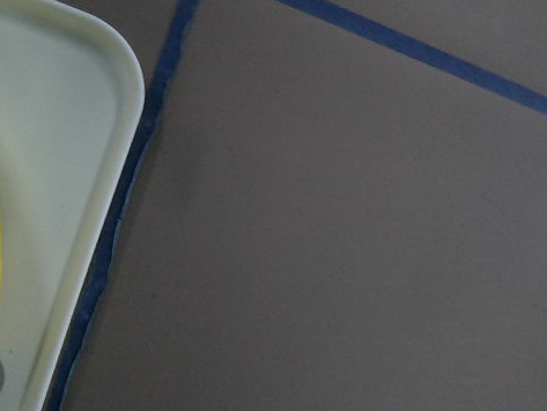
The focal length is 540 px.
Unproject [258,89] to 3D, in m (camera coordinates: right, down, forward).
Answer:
(-0.008, -0.058, 0.275)

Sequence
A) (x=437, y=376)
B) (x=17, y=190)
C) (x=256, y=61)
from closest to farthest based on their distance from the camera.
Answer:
(x=17, y=190), (x=256, y=61), (x=437, y=376)

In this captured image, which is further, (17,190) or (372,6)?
(372,6)

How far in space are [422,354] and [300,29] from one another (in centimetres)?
19.1

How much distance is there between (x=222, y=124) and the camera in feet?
0.893

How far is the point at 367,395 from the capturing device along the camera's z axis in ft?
0.972

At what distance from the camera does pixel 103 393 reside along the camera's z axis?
0.266 metres

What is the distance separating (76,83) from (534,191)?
25.6cm

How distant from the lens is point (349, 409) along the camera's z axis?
29.4cm

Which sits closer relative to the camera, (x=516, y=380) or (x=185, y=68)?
(x=185, y=68)

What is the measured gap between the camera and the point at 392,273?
296mm

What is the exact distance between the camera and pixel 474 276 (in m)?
0.307

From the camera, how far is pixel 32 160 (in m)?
0.252

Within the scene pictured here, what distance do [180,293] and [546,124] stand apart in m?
0.229

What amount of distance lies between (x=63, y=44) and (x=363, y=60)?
0.148m

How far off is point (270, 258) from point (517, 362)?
16.7cm

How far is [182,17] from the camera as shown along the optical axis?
266 millimetres

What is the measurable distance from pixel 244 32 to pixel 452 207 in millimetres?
148

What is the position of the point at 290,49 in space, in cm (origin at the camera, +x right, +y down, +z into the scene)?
(0.9, -8.0, 27.8)

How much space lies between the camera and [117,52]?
25.3 cm

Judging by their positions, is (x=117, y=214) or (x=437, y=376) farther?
(x=437, y=376)

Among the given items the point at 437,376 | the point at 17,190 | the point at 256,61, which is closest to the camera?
the point at 17,190

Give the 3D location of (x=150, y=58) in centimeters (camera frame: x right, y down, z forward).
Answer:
(-5.9, -7.0, 26.3)
